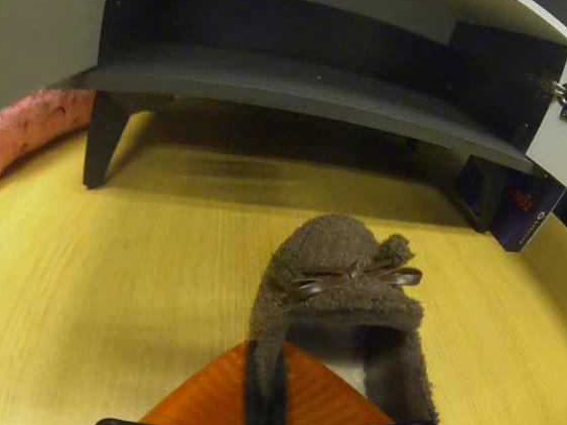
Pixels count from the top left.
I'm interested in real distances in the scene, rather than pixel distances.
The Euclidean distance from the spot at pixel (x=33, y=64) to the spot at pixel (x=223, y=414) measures 205 millimeters.
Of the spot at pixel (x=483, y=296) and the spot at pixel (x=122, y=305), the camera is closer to the spot at pixel (x=122, y=305).
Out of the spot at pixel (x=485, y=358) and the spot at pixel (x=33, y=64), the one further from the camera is the spot at pixel (x=485, y=358).
